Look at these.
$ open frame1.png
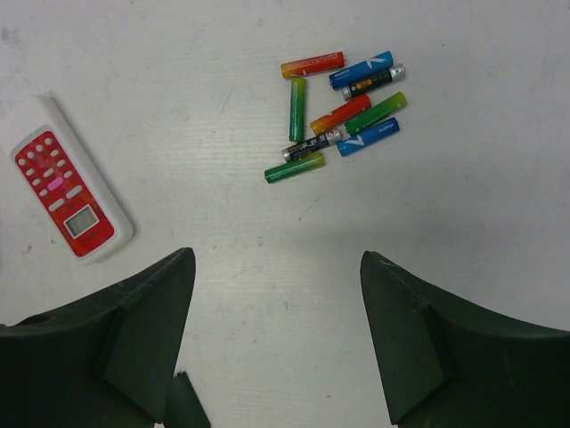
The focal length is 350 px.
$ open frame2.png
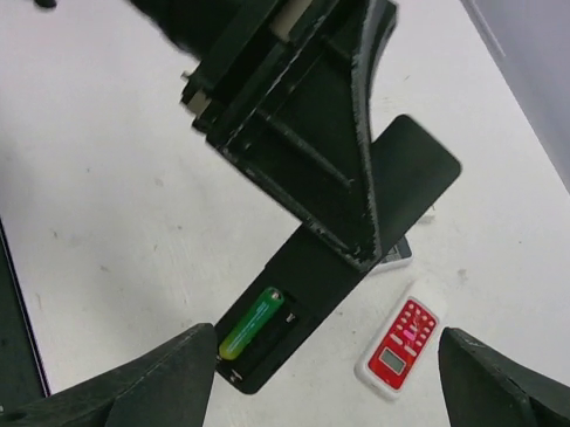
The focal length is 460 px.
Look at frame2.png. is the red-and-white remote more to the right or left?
Right.
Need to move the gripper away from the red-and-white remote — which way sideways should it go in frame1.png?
Right.
